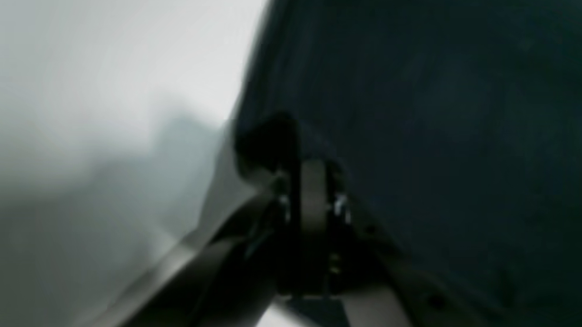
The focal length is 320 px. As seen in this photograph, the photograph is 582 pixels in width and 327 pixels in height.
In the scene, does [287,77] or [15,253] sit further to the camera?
[287,77]

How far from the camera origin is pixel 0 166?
0.535 feet

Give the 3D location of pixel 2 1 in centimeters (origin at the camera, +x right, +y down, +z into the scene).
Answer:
(-16.5, -9.2, 19.3)

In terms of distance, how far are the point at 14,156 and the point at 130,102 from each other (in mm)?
61

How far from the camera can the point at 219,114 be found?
19.1 cm

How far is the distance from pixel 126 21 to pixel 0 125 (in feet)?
0.290

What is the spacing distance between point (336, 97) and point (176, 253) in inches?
5.53

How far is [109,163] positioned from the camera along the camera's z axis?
17.1 centimetres

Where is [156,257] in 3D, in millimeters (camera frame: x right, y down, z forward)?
(-67, 47, 160)

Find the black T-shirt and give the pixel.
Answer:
[482, 116]

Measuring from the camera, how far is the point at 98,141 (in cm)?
17.4

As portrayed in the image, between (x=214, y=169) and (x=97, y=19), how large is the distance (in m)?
0.116

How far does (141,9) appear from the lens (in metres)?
0.206

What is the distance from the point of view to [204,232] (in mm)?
167

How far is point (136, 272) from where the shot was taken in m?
0.157

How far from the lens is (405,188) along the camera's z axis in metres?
0.211
